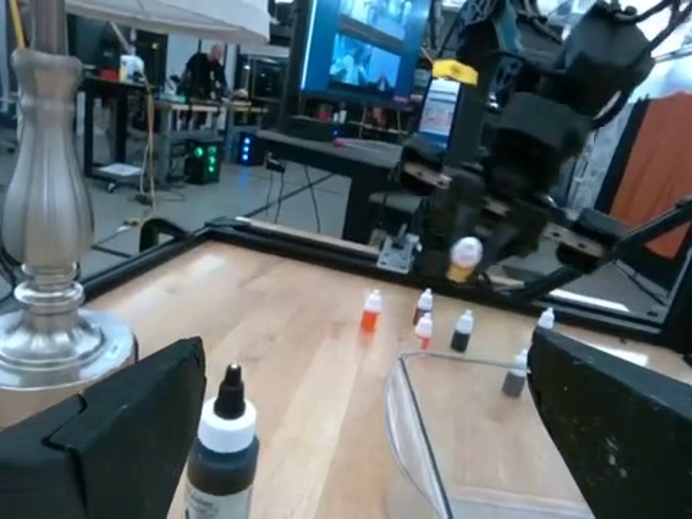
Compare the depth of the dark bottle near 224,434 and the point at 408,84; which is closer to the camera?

dark bottle near 224,434

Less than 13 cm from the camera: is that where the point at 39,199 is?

no

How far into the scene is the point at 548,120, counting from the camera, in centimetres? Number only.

34.0

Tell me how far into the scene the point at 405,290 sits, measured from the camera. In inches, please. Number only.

28.2

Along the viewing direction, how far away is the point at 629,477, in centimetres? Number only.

7.8

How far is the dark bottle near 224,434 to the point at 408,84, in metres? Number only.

1.607

